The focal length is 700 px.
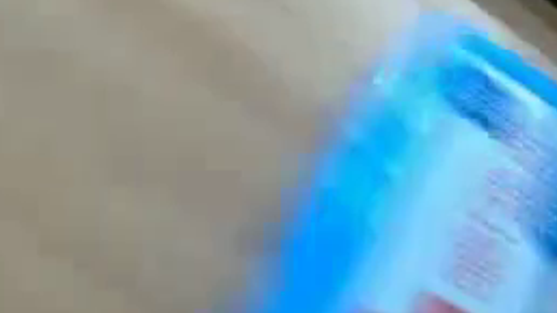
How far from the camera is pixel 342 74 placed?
10.73 inches

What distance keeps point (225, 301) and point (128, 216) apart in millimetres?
40

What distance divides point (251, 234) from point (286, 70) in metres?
0.066

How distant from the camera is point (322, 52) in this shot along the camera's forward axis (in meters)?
0.272

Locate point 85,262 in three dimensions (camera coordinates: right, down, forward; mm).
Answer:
(-58, 31, 201)

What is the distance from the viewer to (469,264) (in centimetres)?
20.5

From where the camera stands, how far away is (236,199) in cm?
23.2

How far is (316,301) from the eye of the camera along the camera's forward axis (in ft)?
0.601

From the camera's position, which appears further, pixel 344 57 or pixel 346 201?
pixel 344 57

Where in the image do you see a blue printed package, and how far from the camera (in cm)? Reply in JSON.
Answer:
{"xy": [523, 309], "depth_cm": 20.7}

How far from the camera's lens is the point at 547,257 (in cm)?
21.9

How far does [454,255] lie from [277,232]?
5.8 cm

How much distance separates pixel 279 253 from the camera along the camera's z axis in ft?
0.759

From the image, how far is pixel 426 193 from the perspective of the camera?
0.210 metres

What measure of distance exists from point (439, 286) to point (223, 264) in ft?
0.215

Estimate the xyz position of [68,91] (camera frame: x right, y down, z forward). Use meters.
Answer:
(-0.068, -0.021, 0.221)
